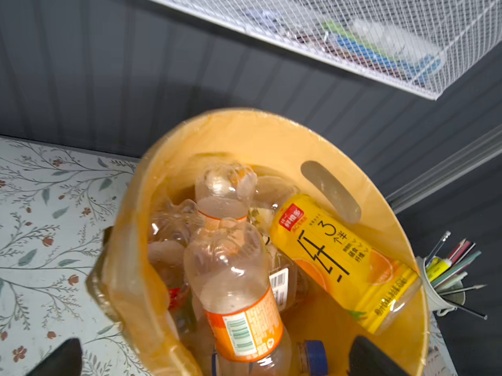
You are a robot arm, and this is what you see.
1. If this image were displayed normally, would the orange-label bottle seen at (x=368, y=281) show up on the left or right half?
right
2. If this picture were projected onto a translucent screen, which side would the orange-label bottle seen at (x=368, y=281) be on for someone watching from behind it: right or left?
left
